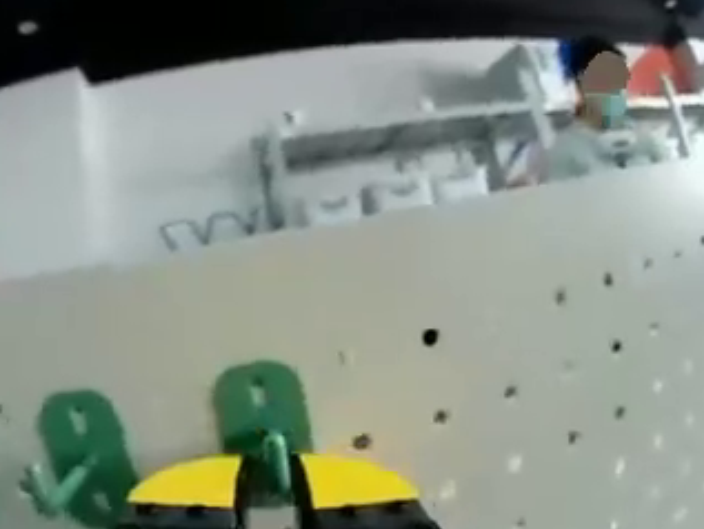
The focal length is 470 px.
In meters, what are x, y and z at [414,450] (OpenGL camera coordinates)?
(0.021, -0.056, -0.136)

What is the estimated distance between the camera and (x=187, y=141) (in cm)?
245.0

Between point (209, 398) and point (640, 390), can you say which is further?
point (640, 390)

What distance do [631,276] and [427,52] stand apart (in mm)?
2963

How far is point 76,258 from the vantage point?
6.856 feet

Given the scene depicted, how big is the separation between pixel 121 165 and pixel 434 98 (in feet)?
6.241

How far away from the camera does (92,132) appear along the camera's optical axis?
7.491 feet

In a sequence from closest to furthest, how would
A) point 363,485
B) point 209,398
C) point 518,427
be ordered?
point 363,485 → point 209,398 → point 518,427

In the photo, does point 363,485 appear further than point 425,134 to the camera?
No

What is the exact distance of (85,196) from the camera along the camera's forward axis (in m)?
2.123

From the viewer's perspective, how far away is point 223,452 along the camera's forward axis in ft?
0.397

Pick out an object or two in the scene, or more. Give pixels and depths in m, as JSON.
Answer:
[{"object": "mounting plate", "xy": [545, 356], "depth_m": 0.150}]

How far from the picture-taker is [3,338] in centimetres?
10.7

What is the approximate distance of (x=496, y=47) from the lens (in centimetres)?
288.8

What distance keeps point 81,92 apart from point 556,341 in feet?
9.097

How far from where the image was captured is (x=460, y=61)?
281.7 cm

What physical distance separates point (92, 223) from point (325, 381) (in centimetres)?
241.8

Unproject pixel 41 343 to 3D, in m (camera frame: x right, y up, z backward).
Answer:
(-0.086, -0.024, -0.110)
